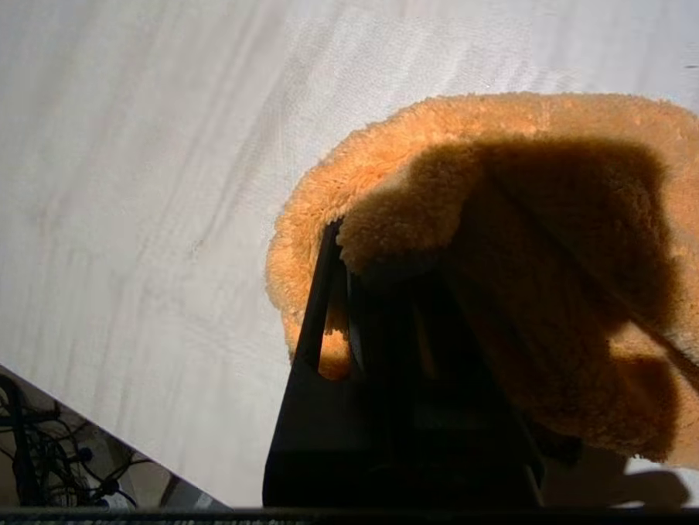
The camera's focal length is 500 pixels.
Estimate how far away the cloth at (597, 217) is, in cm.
13.9
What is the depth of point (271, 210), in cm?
19.4
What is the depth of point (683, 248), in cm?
13.0
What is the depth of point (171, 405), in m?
0.211
